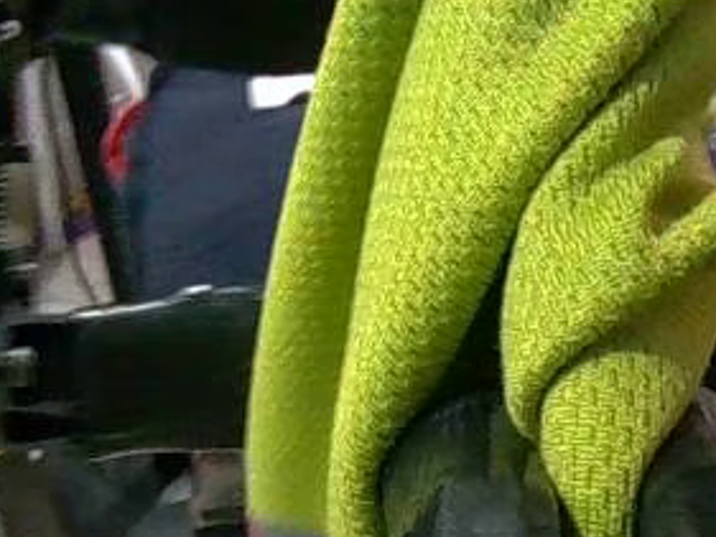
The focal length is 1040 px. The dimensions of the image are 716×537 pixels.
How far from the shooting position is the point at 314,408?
0.107m

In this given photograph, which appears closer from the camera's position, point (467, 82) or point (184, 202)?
point (467, 82)

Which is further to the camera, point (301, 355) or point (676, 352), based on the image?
point (301, 355)

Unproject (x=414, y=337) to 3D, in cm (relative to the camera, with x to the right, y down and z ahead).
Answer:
(0.5, 0.6, 8.6)

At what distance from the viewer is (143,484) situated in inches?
42.65

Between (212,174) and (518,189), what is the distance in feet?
1.240

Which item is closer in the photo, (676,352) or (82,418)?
(676,352)

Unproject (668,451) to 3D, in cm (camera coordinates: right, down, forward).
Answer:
(2.4, 1.4, 7.7)

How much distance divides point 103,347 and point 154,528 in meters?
0.941

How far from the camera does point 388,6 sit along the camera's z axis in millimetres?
91

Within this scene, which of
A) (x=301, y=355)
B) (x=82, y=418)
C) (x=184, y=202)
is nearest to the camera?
(x=301, y=355)

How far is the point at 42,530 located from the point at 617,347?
929mm

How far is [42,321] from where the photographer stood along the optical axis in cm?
14.9

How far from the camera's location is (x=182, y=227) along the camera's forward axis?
43.9 cm

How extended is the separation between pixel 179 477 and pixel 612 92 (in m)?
1.054

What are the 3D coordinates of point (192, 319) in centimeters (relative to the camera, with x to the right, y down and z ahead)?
(-2.2, 0.7, 14.4)

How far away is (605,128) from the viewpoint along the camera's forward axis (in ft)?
0.263

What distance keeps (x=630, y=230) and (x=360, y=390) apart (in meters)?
0.028

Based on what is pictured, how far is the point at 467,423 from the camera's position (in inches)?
3.38

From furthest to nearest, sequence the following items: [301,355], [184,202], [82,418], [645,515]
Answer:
[184,202] > [82,418] > [301,355] > [645,515]

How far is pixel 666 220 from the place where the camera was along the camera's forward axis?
0.080 m

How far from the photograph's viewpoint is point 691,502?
0.068 meters
